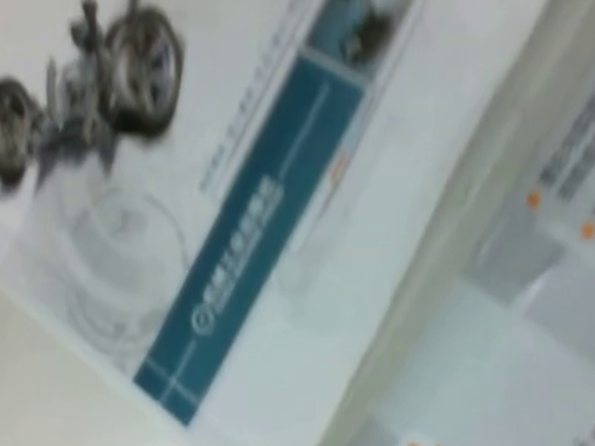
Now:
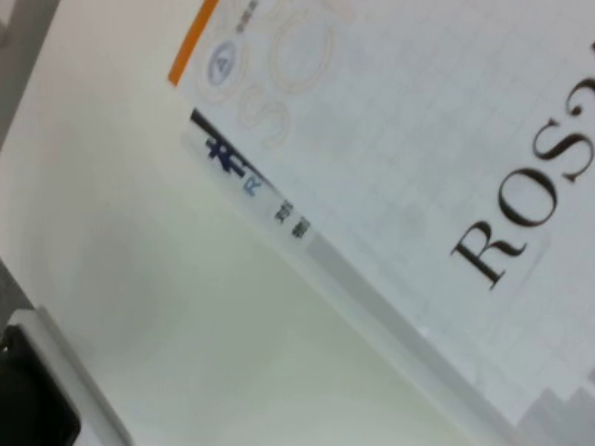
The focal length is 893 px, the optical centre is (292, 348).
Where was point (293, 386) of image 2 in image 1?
[50, 431]
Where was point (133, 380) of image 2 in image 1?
out of view
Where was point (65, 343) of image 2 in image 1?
out of view
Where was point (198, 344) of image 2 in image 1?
out of view
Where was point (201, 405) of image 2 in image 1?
out of view
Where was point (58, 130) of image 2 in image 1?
out of view
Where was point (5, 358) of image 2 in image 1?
out of view
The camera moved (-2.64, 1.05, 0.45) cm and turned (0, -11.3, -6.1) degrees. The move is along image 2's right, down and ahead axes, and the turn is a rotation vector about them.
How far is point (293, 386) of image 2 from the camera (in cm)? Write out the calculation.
Match in image 1: (50, 431)
Lens distortion: small
With the camera's turn undone = (50, 431) rotated by (0, 11.3, 6.1) degrees = (224, 412)
Shift in x = 224 − 293 = -69 px
Pixels from centre = 224 − 292 = -68 px
Depth = (focal length × move right − pixels from centre × move ahead) ÷ shift = (893 × (-2.64) − (-68) × 0.45) ÷ (-69) = (-2357.52 − (-30.6)) ÷ (-69) = -2326.92 ÷ (-69) = 33.7 cm
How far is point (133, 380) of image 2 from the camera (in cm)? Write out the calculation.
Match in image 1: out of view, so can't triangulate
Depth by eye ≈ 41.5 cm
